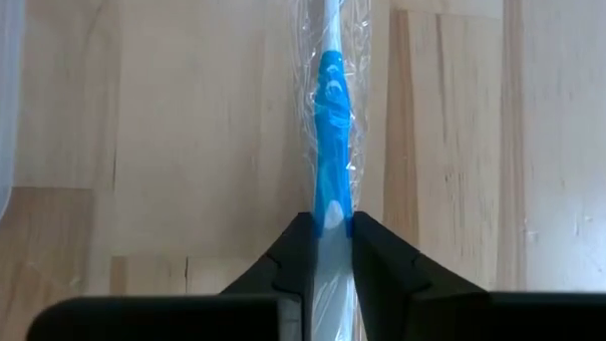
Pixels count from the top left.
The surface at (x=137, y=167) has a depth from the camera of 3.9 in.
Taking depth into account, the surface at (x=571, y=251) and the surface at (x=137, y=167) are 6.0 in apart.
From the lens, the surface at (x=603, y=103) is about 4.6 in away.
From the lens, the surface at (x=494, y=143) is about 4.4 in away.
